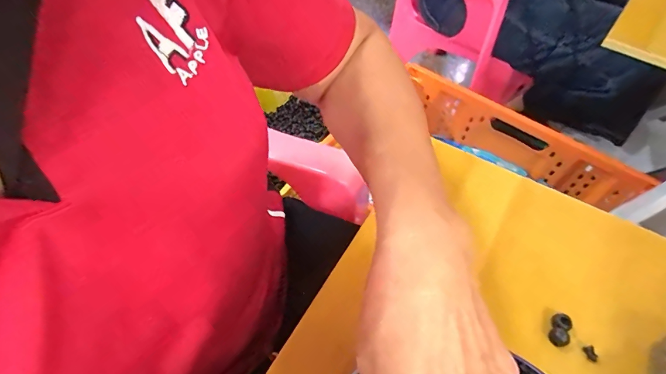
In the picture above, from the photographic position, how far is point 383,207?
0.701 feet

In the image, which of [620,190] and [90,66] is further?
[620,190]

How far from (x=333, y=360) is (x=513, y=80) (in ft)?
2.760

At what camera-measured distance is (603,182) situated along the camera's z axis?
29.67 inches

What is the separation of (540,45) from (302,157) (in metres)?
0.616

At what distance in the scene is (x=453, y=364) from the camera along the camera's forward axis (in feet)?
0.598

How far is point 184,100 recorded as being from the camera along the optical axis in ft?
0.654

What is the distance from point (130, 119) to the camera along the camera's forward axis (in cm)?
18.0

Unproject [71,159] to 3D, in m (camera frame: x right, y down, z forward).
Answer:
(-0.112, -0.012, 0.161)

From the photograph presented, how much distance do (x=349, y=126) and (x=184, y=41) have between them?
0.129m

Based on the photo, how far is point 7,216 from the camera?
14.8cm

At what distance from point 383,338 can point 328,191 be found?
30.3cm

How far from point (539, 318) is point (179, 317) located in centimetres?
30.1

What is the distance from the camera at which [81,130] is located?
16.3 centimetres

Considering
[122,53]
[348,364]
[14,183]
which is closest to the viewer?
[14,183]

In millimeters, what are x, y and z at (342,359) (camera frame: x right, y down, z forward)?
(8, 144, 315)

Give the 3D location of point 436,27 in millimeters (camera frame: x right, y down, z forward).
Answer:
(255, -392, 927)

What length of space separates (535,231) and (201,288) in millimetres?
308

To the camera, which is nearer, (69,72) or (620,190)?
(69,72)

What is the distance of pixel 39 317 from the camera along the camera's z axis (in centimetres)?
17.1

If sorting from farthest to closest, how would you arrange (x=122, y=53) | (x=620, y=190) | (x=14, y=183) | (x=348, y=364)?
(x=620, y=190) → (x=348, y=364) → (x=122, y=53) → (x=14, y=183)

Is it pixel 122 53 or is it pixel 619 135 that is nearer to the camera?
pixel 122 53

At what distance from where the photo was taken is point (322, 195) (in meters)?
0.494
